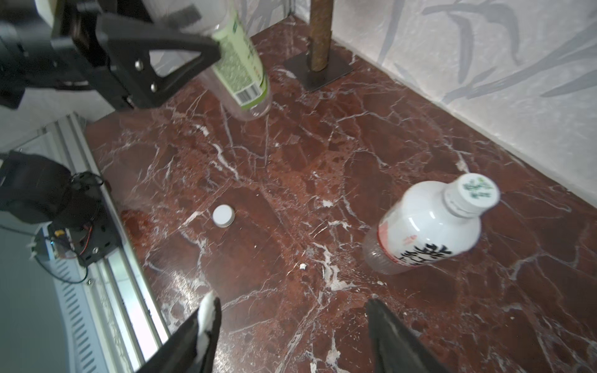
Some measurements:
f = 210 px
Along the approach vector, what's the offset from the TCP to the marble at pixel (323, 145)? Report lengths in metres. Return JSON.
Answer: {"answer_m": 0.40}
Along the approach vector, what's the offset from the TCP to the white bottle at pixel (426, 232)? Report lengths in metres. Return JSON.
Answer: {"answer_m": 0.10}
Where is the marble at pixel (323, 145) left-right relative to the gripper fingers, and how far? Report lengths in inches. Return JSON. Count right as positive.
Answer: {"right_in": 3}
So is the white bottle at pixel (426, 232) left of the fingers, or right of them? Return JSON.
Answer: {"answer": "right"}
